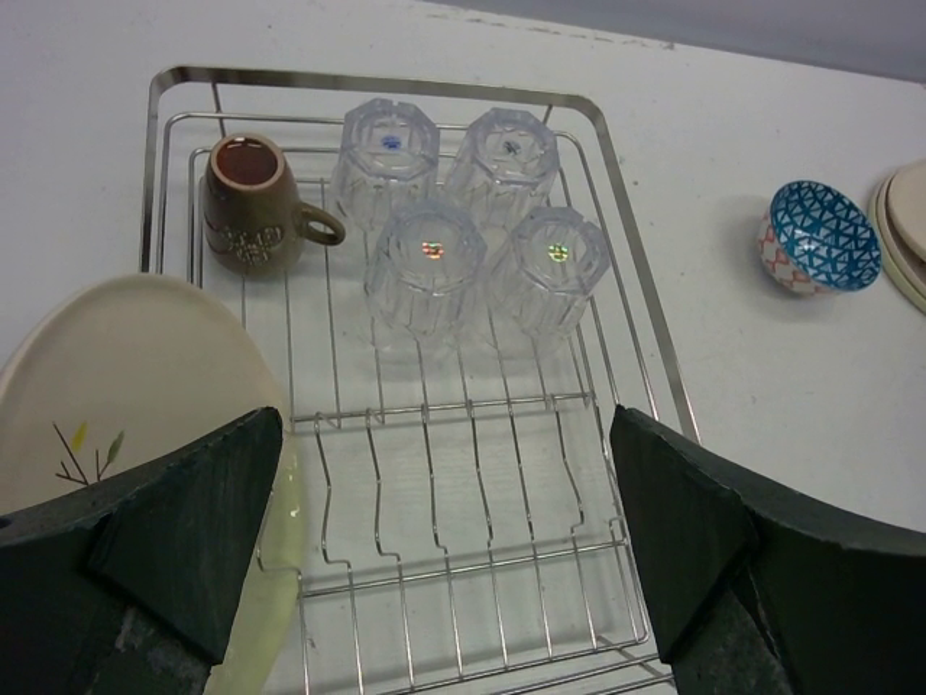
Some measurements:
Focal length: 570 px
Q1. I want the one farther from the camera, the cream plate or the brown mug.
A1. I think the brown mug.

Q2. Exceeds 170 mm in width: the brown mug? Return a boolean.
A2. false

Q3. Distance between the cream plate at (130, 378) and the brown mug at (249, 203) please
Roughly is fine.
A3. 137 mm or so.

